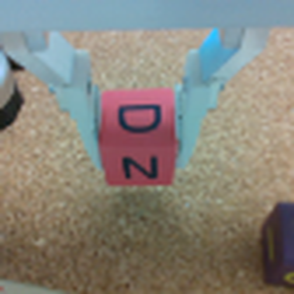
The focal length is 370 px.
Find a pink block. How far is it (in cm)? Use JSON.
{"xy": [138, 141], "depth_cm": 16.6}
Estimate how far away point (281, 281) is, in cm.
19.8
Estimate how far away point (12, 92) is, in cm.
26.1
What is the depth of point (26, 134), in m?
0.263
